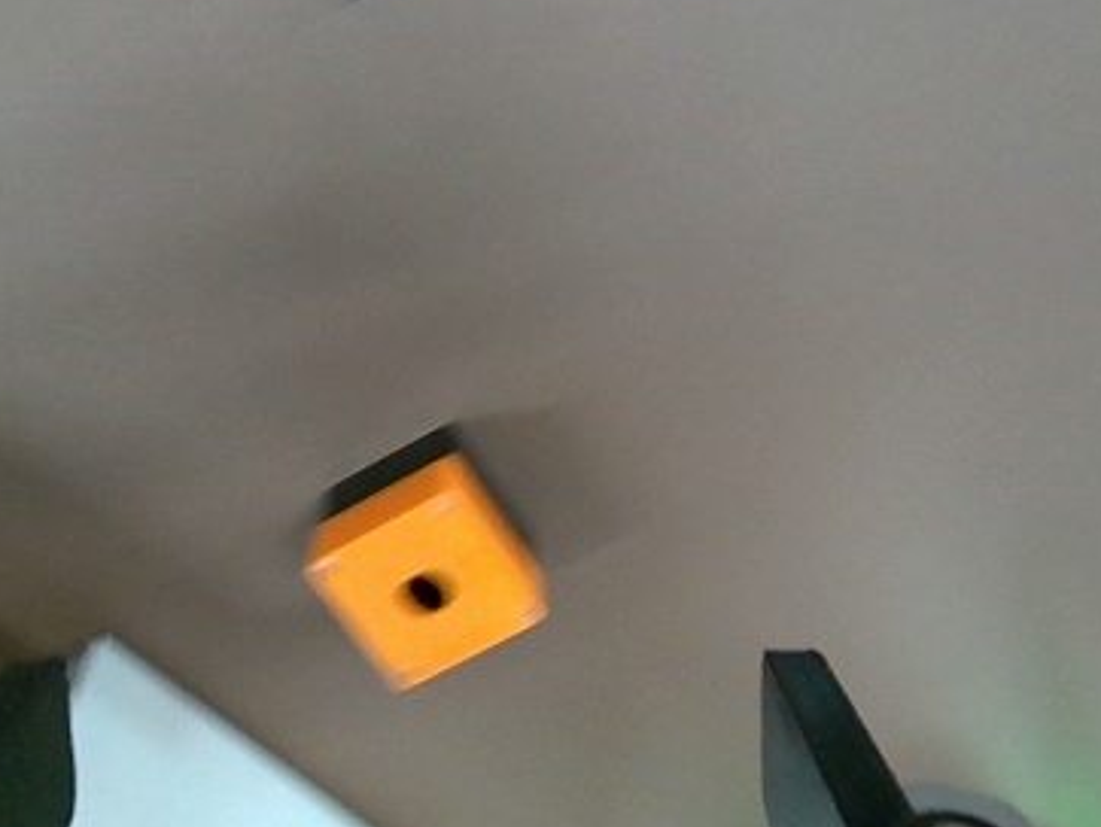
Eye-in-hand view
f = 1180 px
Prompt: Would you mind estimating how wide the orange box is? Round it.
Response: Around 9 centimetres

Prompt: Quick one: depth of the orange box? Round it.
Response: Around 51 centimetres

